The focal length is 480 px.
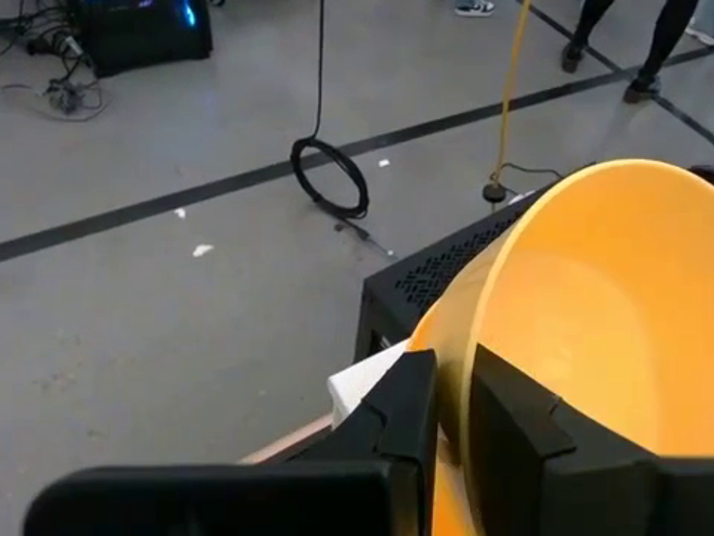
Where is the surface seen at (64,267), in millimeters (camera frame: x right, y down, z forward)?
(-809, -2, 1401)

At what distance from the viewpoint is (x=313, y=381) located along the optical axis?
1229 millimetres

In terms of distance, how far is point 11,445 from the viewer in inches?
43.80

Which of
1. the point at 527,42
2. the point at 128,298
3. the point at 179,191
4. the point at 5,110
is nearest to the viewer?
the point at 128,298

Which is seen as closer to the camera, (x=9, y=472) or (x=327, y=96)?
(x=9, y=472)

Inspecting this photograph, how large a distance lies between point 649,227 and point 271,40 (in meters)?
2.32

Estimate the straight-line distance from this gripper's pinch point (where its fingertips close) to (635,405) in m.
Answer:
0.09

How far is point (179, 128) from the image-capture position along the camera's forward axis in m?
1.78

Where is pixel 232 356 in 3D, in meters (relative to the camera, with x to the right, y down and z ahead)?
(-0.316, 0.227, 1.263)

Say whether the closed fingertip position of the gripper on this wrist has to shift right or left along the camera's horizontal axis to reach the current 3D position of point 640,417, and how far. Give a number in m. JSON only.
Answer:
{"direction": "right", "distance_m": 0.072}

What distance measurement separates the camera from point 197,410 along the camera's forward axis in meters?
1.18

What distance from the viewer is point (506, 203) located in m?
1.66

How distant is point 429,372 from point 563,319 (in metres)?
0.08

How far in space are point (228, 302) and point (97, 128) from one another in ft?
2.91

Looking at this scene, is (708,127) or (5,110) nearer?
(5,110)

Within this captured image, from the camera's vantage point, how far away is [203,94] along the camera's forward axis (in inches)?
75.14

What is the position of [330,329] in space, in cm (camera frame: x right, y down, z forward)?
(-6.8, 16.8, 132.3)

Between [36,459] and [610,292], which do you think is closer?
[610,292]

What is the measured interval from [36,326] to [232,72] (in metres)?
1.23

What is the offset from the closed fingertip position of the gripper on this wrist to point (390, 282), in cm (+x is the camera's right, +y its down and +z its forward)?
(3.3, 0.1, 62.3)

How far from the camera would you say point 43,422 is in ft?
3.76

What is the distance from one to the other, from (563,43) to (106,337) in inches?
94.95

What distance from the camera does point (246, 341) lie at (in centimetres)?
129.1

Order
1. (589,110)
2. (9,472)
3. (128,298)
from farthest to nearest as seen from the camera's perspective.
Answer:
1. (589,110)
2. (128,298)
3. (9,472)

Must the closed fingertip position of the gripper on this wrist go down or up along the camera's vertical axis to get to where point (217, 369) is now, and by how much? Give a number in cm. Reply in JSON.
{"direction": "down", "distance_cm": 23.6}

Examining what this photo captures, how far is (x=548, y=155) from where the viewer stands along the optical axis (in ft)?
6.00

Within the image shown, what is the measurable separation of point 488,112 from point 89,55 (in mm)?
1551
